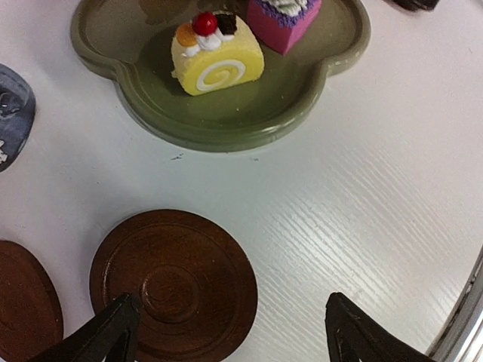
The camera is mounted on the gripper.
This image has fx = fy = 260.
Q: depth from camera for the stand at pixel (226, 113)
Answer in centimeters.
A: 17.4
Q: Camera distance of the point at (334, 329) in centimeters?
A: 8.2
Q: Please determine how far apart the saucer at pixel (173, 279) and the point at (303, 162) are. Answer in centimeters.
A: 11.7
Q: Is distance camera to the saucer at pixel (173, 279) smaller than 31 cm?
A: Yes.
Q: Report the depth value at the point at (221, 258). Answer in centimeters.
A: 15.4
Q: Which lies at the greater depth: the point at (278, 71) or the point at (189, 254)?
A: point at (278, 71)
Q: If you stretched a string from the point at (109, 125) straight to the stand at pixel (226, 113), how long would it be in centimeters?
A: 8.8
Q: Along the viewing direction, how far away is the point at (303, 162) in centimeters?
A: 17.7
